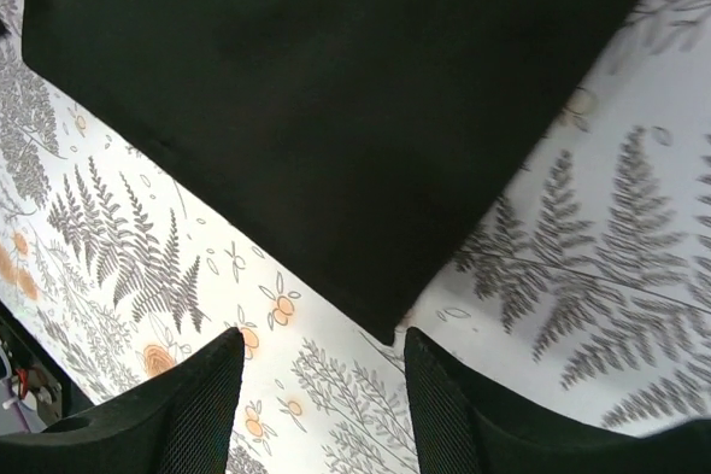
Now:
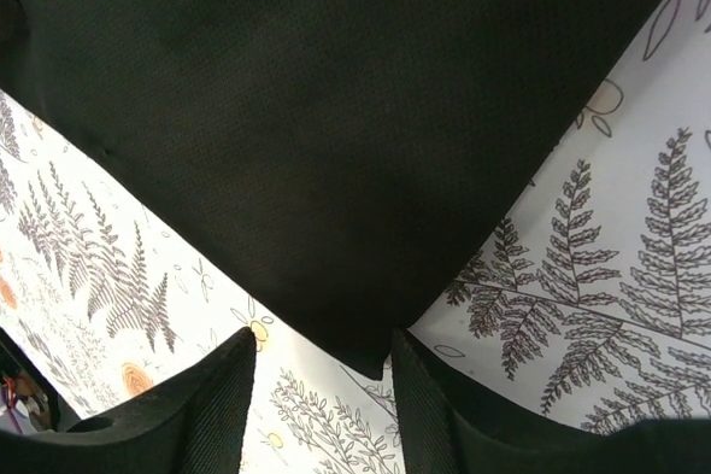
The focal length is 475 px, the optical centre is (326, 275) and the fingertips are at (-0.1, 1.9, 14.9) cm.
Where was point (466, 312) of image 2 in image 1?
[472, 278]
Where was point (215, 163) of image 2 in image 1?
[261, 152]
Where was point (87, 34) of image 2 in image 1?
[147, 45]
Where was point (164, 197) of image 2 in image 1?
[212, 182]
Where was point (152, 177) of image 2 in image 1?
[203, 165]
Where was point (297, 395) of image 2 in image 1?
[318, 362]
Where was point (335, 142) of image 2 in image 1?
[365, 139]
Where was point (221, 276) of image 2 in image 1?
[254, 256]
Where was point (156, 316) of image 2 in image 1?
[184, 298]
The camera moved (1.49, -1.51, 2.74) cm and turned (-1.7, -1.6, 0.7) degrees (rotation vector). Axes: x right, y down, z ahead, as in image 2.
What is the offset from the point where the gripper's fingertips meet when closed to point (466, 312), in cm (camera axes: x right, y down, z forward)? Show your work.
In image 1: (472, 278)
Lens distortion: small
With the camera's turn undone = (472, 278) rotated by (1.7, 1.6, -0.7) degrees = (487, 262)
Disparity in y = 262 - 312 = -50 px
Pixels from centre = 262 - 275 = -13 px
Depth = (focal length * move down - pixels from centre * move ahead) / disparity = (475 * (-1.51) - (-13) * 2.74) / (-50) = (-717.25 - (-35.62)) / (-50) = -681.63 / (-50) = 13.6 cm
Right of the camera = (x - centre x) * depth / focal length = (466 - 326) * 13.6 / 475 = 4.0 cm
Down from the camera = (y - centre y) * depth / focal length = (312 - 275) * 13.6 / 475 = 1.1 cm
From the fingertips = (right, down, depth) - fingertips = (4.0, 1.1, 13.6) - (-0.1, 1.9, 14.9) = (4.1, -0.8, -1.3) cm
Would closing now pinch that exact spot? maybe
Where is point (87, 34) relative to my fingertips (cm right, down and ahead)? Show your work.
In image 1: (147, 45)
Lens distortion: small
With the camera's turn undone = (147, 45) rotated by (1.7, 1.6, -0.7) degrees = (157, 32)
Disparity in x = 157 - 87 = 70 px
Pixels from centre = 157 - 326 = -169 px
Depth = (focal length * move right - pixels from centre * move ahead) / disparity = (475 * 1.49 - (-169) * 2.74) / 70 = (707.75 - (-463.06)) / 70 = 1170.81 / 70 = 16.7 cm
Right of the camera: about -8.5 cm
Down from the camera: about -8.6 cm
From the fingertips = (right, down, depth) - fingertips = (-8.5, -8.6, 16.7) - (-0.1, 1.9, 14.9) = (-8.4, -10.5, 1.8) cm
Would closing now pinch that exact spot? no
